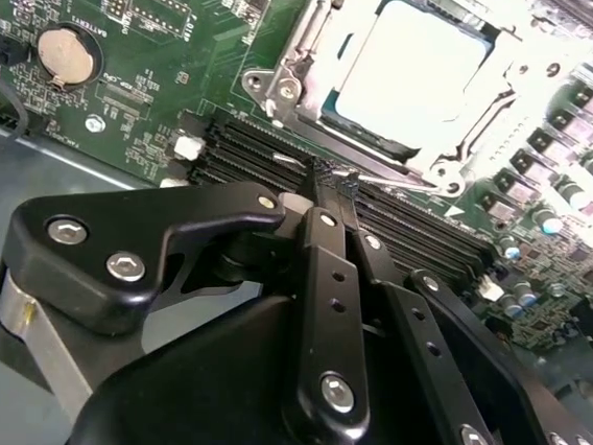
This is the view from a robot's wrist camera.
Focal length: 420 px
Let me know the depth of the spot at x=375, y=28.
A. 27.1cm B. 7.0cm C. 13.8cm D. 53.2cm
C

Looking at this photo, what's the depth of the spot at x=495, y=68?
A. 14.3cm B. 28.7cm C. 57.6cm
A

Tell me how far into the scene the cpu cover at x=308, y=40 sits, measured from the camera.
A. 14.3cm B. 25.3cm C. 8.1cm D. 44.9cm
A

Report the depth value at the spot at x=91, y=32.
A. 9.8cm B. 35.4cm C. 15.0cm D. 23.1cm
C

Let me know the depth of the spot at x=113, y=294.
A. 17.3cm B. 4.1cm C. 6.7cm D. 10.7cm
C

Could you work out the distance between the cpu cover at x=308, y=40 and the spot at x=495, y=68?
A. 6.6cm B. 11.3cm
A

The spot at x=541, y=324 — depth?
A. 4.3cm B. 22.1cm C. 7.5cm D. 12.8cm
B

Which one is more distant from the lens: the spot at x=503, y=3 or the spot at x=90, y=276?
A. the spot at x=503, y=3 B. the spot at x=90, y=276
A

